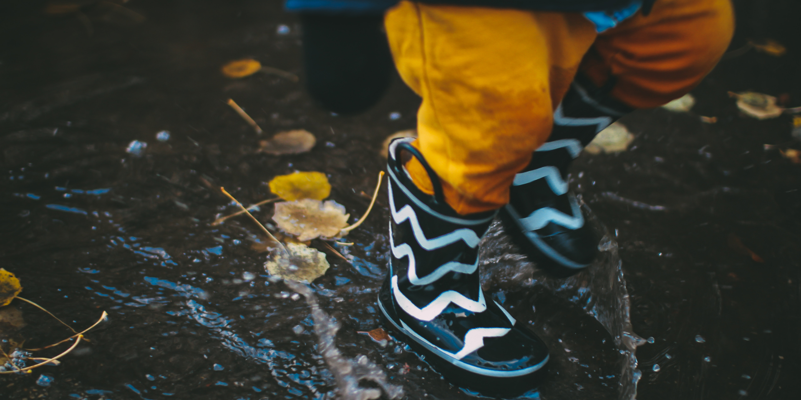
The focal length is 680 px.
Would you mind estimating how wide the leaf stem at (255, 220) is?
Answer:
0.2cm
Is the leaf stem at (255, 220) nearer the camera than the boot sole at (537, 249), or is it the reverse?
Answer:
the boot sole
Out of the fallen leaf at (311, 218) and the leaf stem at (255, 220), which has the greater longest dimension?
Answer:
the leaf stem
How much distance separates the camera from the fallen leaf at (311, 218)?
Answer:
71.2cm
